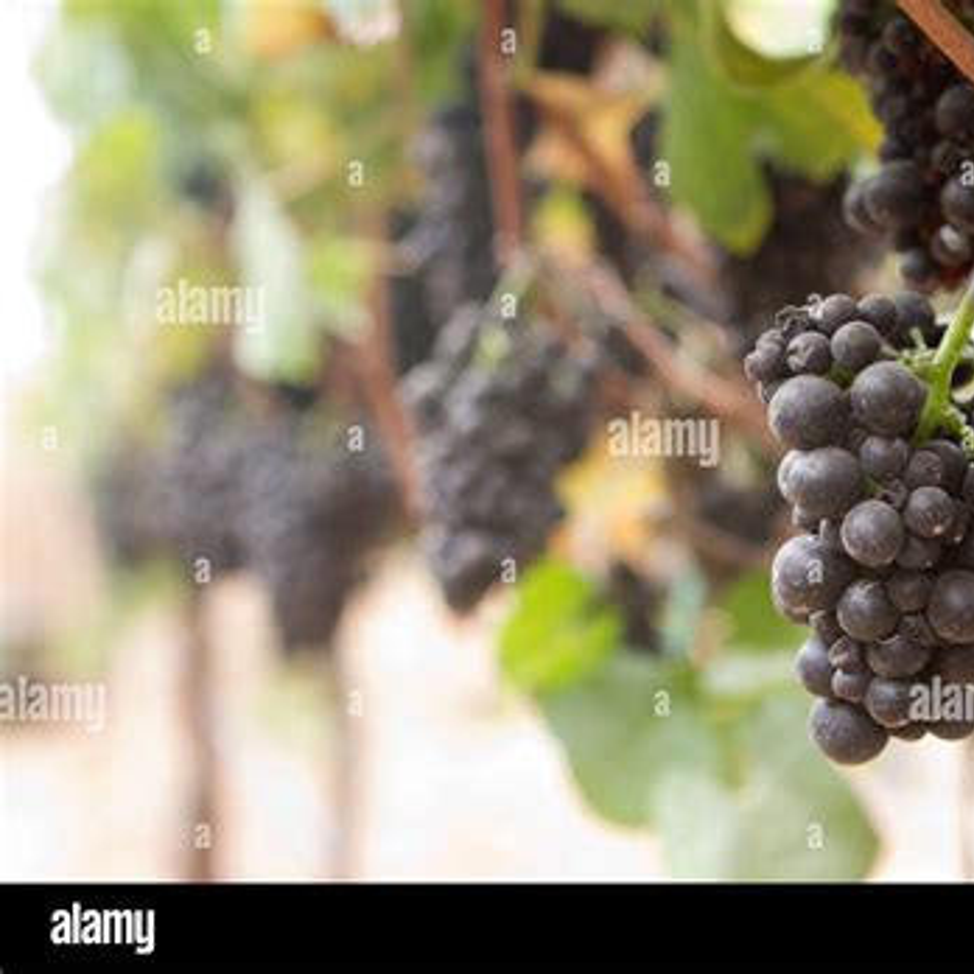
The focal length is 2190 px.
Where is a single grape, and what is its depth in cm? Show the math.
Position in the image: (846, 731)
Opposite edges: (813, 712), (880, 751)
Size in the image = √((880 − 813)² + (751 − 712)²) = 78 px
Real size ≈ 1.4 cm
Depth = focal length × real size ÷ size in the image = 2190 × 1.4 ÷ 78 = 39.3 cm
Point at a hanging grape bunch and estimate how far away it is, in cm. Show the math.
Position in the image: (891, 519)
Opposite edges: (874, 295), (913, 737)
Size in the image = √((913 − 874)² + (737 − 295)²) = 444 px
Real size ≈ 7.8 cm
Depth = focal length × real size ÷ size in the image = 2190 × 7.8 ÷ 444 = 38.5 cm
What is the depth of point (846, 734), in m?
0.399
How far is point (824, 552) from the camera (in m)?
0.389
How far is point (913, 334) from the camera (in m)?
0.402
